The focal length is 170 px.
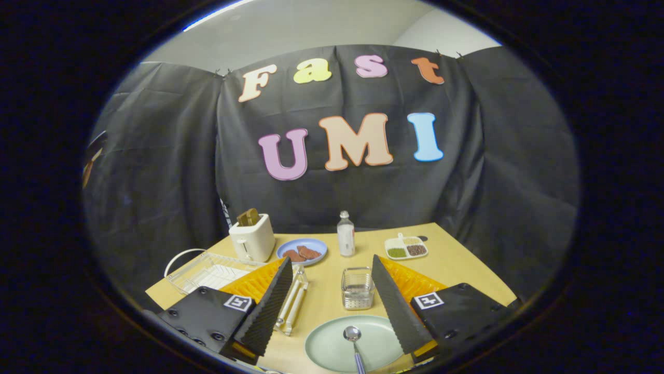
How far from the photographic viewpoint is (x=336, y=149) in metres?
0.86

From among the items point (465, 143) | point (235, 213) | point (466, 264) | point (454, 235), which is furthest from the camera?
point (235, 213)

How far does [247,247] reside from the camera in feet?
1.76

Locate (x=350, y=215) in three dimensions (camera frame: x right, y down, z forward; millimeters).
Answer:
(88, 138, 923)

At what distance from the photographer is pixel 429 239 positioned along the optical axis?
0.63 metres

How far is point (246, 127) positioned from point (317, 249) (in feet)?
2.98

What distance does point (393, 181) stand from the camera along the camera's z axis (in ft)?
2.80

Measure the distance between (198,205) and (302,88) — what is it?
106.4 centimetres

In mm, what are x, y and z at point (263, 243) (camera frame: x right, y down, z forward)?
(-278, 223, 594)

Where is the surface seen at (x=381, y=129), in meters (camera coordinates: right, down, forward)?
(0.246, -0.387, 0.813)

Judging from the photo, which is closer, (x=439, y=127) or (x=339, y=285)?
(x=339, y=285)

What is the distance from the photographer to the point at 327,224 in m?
0.95

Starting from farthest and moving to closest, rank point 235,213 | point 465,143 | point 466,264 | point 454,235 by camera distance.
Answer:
point 235,213 > point 454,235 > point 465,143 > point 466,264

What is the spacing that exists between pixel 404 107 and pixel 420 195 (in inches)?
22.35

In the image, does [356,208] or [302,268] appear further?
[356,208]

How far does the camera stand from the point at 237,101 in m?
0.86

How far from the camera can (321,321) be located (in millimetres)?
309

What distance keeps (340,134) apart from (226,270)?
0.90 m

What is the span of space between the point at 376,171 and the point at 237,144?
34.03 inches

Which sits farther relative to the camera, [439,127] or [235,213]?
[235,213]

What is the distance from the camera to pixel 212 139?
3.001 ft

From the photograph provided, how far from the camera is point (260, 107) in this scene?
2.812 feet

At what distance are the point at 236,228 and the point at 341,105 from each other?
849mm
